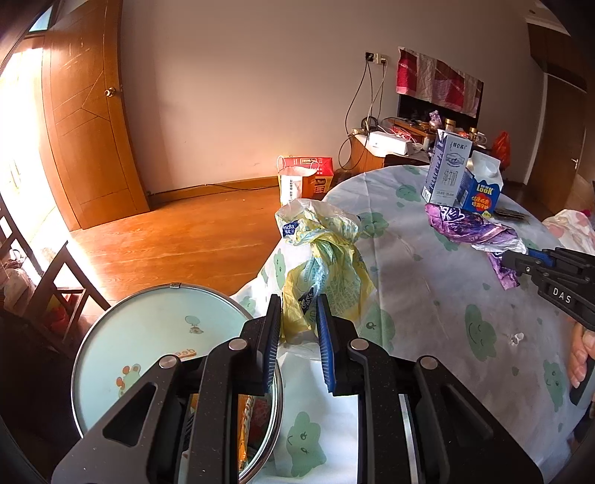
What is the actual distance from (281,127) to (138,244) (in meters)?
1.23

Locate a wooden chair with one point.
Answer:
[55,282]

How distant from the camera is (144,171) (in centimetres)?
138.0

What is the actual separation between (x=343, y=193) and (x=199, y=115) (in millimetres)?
1414

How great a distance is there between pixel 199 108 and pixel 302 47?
2.607ft

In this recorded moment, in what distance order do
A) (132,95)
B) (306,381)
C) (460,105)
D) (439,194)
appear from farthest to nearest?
(460,105) → (132,95) → (439,194) → (306,381)

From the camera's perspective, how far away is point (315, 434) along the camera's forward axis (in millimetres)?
136

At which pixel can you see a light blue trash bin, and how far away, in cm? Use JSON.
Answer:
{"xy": [148, 335], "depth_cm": 22.8}

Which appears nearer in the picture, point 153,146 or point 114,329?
point 114,329

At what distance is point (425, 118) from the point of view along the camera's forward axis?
138.7 cm

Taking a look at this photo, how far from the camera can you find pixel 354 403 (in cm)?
13.5

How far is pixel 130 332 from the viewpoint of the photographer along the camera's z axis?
20.5cm

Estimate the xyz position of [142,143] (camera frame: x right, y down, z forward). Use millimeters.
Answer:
(-1111, -725, 1247)

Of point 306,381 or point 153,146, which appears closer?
point 306,381

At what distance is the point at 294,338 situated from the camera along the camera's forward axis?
0.11m

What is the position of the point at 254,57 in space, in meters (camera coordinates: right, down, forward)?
(-0.275, -1.198, 1.087)

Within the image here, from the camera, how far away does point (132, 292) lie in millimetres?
928

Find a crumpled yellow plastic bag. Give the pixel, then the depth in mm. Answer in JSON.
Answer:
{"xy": [323, 256], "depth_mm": 135}

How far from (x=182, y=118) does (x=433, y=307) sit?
1.66 meters

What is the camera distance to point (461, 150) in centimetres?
27.7
